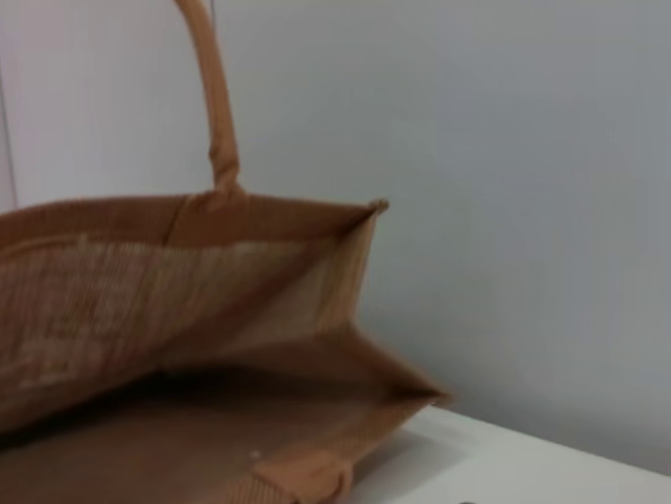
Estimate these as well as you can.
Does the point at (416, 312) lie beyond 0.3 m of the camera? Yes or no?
yes
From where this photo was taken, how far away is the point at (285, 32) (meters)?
0.585
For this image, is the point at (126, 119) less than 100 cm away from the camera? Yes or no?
yes
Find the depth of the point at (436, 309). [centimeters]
53.1
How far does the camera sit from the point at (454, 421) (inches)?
19.3
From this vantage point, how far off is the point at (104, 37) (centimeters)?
74.4
